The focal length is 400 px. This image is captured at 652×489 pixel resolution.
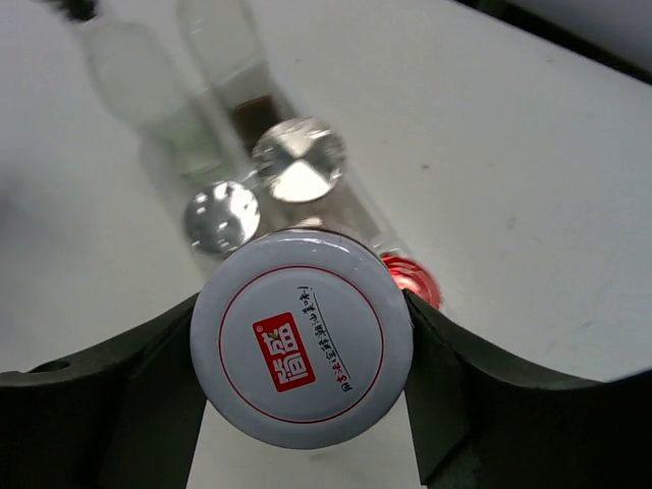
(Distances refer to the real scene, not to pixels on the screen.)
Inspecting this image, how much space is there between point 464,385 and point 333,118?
43.9 cm

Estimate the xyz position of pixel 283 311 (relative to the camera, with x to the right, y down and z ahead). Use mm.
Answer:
(-11, 15, 100)

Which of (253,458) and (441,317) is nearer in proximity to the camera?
(441,317)

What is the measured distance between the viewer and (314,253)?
0.100 metres

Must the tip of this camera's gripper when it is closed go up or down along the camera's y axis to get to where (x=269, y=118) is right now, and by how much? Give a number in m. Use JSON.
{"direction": "up", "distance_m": 0.156}

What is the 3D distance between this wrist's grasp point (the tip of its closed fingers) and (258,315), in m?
0.050

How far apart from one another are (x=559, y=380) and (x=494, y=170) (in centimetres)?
42.3

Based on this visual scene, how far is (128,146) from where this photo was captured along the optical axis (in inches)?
18.95

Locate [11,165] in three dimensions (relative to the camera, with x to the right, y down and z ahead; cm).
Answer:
(-38.9, -10.5, 48.7)

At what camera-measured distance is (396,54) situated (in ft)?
1.591

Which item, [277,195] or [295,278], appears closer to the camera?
[295,278]

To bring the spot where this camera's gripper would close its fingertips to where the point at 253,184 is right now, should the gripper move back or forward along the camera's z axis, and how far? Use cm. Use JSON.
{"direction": "forward", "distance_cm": 22.6}

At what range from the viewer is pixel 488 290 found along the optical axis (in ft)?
1.367

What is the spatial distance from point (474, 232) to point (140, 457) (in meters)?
0.407

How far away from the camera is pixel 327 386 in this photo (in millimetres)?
102

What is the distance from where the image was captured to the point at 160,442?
3.59 inches

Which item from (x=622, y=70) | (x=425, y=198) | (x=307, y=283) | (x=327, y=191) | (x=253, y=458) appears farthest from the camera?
(x=622, y=70)

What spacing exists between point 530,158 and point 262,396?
44.4 cm

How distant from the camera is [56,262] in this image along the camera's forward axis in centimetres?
45.4

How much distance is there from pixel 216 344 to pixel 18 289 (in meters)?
0.474

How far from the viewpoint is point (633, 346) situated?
395 mm

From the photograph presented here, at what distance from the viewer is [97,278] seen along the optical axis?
1.466 feet

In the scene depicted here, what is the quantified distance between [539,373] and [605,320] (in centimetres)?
41.6

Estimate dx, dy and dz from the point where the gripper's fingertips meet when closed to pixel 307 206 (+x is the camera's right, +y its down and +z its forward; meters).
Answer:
(-0.008, -0.050, 0.148)

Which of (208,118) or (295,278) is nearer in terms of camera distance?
(295,278)

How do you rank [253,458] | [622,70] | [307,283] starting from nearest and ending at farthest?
1. [307,283]
2. [253,458]
3. [622,70]

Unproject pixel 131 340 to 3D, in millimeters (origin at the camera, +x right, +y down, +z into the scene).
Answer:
(-45, 21, 91)
